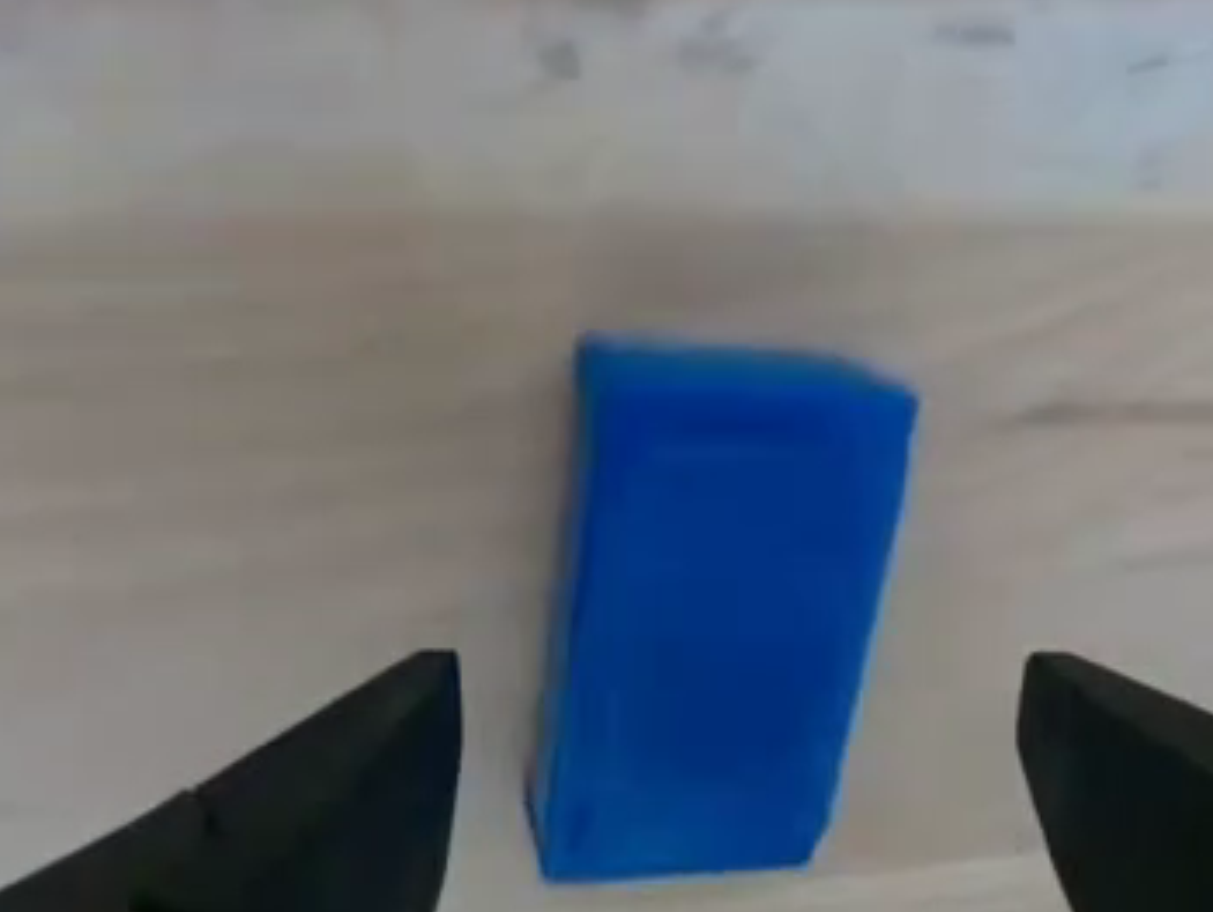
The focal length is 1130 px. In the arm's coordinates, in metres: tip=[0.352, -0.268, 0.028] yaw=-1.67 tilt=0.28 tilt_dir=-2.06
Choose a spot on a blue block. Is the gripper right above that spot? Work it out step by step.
Blue block: pixel (722, 657)
Where the gripper would land: (694, 611)
Error right in the picture ≈ 0.004 m
Error up in the picture ≈ -0.007 m
Picture right, in the arm's axes = (cos(yaw), sin(yaw)) = (cos(-1.67), sin(-1.67)) = (-0.099, -0.995)
Picture up, in the arm's axes = (-sin(yaw), cos(yaw)) = (0.995, -0.099)
Move = error right · picture right + error up · picture up = 0.004 · (-0.099, -0.995) + (-0.007) · (0.995, -0.099) = (-0.007, -0.003) m
New position = tip + move = (0.352, -0.268) + (-0.007, -0.003) = (0.345, -0.271) m
Length of the move = √((-0.007)² + (-0.003)²) = 0.008 m
Lined up (within 0.02 m)? 0.008 < 0.02, so yes
